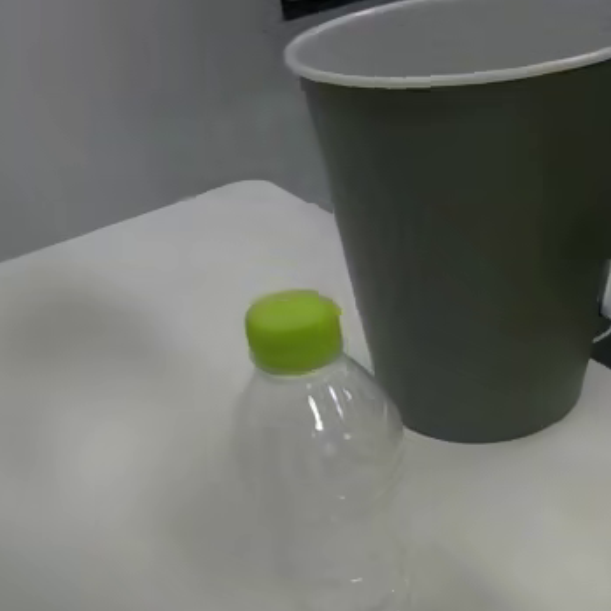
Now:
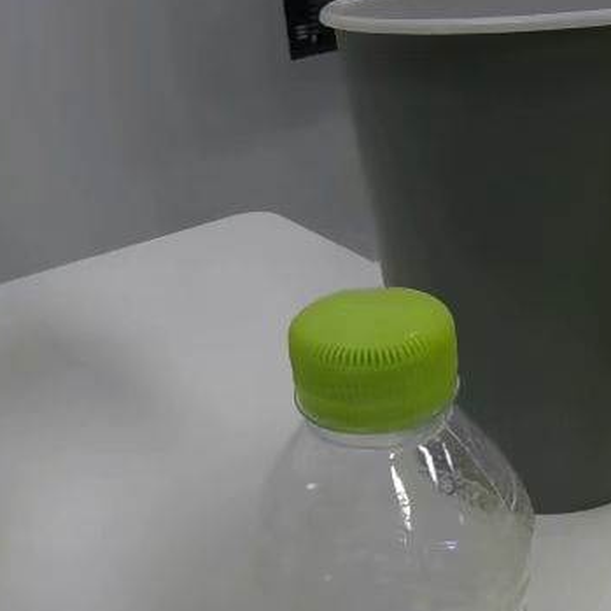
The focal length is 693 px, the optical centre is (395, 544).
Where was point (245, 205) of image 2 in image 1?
[244, 162]
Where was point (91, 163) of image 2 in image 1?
[95, 125]
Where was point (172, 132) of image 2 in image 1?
[171, 91]
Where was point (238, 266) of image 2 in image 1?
[236, 234]
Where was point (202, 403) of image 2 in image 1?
[206, 358]
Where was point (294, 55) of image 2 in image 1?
[287, 16]
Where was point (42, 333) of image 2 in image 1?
[67, 299]
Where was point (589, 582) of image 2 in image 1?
[506, 494]
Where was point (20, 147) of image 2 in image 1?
[26, 112]
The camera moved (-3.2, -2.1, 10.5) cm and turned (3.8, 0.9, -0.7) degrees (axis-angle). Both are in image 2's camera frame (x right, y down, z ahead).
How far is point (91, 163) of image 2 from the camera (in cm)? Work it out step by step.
In image 1: (95, 125)
Lens distortion: too large to triangulate
Depth ≈ 146.1 cm
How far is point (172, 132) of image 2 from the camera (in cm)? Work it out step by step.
In image 1: (171, 91)
Lens distortion: too large to triangulate
Depth ≈ 152.1 cm
